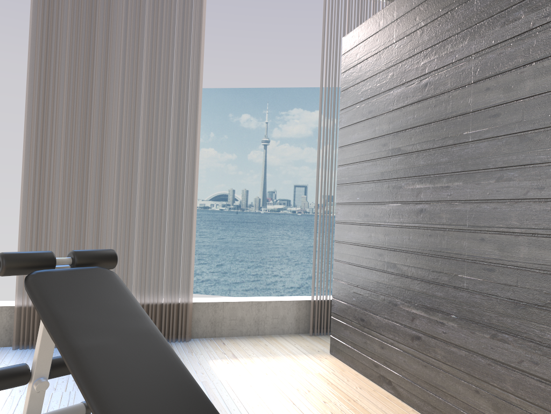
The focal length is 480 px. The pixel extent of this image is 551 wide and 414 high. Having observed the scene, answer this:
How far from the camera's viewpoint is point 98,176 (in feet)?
10.4

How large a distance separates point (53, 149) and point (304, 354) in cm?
213

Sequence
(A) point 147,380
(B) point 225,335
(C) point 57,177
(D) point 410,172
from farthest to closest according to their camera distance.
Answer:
(B) point 225,335, (C) point 57,177, (D) point 410,172, (A) point 147,380

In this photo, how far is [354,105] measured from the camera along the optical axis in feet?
10.0

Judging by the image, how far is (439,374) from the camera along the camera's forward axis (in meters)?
2.17

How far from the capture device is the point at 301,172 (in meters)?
32.8

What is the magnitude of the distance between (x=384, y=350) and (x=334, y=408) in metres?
0.47

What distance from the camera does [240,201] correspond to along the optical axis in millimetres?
33503

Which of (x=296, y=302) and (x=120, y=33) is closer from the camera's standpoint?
(x=120, y=33)

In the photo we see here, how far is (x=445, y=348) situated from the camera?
2136 millimetres

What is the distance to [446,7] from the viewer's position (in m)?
2.23

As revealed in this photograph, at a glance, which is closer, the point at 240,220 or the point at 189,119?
the point at 189,119

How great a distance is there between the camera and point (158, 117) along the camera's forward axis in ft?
10.8

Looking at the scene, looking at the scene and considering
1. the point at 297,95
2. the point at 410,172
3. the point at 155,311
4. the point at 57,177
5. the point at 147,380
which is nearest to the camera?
the point at 147,380

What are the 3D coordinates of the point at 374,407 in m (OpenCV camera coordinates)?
(0.48, 0.98, 2.33)

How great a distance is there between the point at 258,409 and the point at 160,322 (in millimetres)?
1305

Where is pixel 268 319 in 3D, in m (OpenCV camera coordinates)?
(-0.05, 0.86, 3.64)

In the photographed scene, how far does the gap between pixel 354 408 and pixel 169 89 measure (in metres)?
2.34

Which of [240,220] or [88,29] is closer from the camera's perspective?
[88,29]

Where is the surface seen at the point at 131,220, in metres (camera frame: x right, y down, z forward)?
(-0.97, 0.09, 3.23)

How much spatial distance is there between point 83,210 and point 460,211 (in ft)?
7.67

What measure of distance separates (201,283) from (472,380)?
3282 cm

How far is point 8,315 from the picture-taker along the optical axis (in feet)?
10.0
